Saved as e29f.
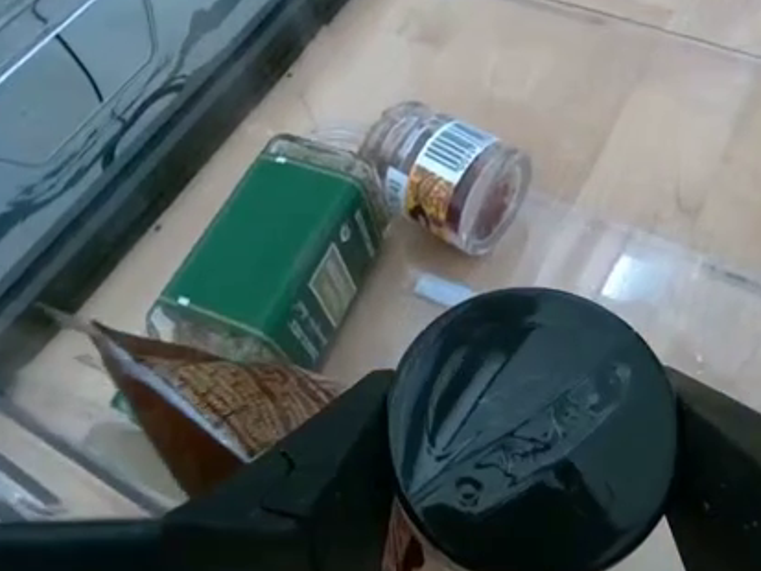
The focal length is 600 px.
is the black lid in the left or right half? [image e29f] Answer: right
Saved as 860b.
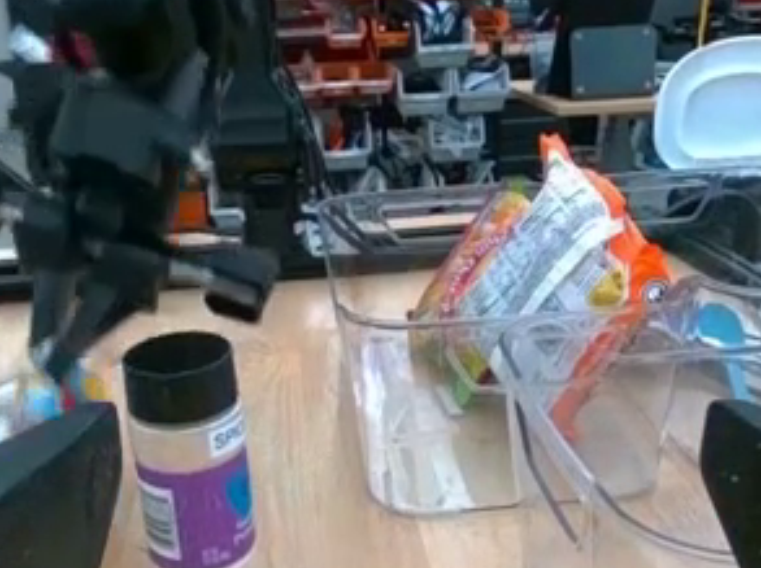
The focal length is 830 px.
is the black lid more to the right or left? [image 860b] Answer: left
